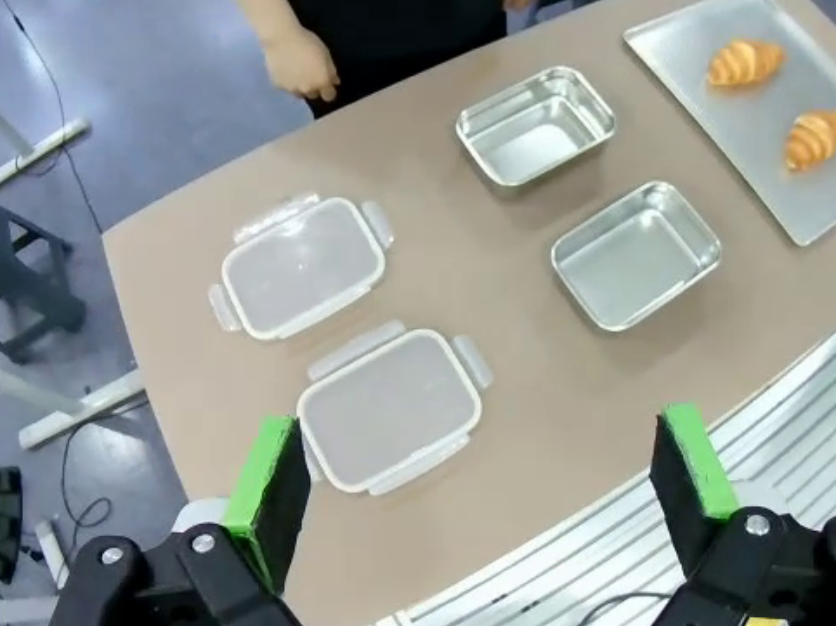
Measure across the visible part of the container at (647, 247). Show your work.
Physical size: about 13.5 cm
Edges: (604, 208), (667, 301)
Size in pixels = sqrt((667 - 604)^2 + (301 - 208)^2) = 112 px
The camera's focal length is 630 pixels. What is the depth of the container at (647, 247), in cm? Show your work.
Depth = focal length * physical size / size in pixels = 630 * 13.5 / 112 = 75.9 cm
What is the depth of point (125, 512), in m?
1.456
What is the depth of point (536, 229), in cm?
76.6
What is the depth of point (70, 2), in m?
2.201
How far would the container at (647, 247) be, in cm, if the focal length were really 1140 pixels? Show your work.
Depth = focal length * physical size / size in pixels = 1140 * 13.5 / 112 = 137.4 cm
